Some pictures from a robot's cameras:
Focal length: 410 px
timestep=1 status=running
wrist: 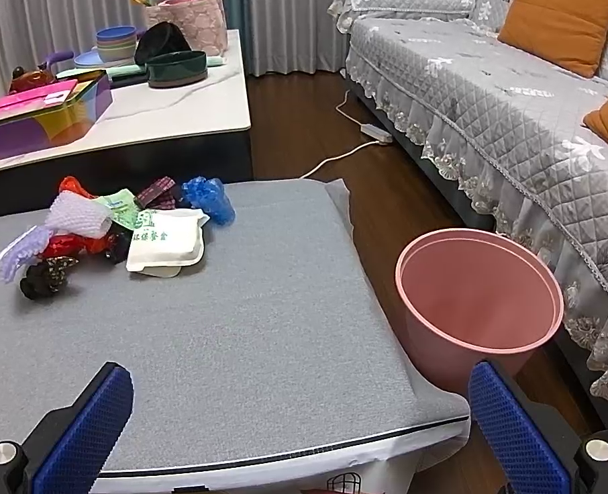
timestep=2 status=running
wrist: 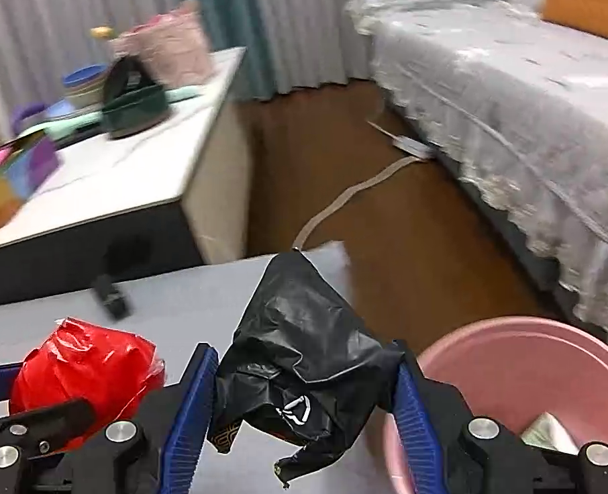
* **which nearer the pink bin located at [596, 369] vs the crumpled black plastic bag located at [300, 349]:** the crumpled black plastic bag
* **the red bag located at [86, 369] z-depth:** 16 centimetres
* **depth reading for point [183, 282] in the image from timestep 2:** 46 centimetres
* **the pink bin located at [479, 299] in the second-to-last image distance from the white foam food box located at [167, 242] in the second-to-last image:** 51 centimetres
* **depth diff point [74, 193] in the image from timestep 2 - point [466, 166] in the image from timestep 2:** -32 centimetres
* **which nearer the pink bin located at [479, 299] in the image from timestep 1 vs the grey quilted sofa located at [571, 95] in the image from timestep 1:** the pink bin
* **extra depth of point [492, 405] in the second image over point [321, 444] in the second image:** 32 centimetres
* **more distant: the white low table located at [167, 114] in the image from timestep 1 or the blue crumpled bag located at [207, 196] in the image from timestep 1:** the white low table
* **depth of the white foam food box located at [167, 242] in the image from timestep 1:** 49 centimetres
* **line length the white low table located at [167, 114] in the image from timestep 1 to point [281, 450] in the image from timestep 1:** 59 centimetres
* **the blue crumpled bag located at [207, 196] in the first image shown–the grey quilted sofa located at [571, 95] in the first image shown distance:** 90 centimetres
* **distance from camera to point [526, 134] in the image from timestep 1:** 69 centimetres
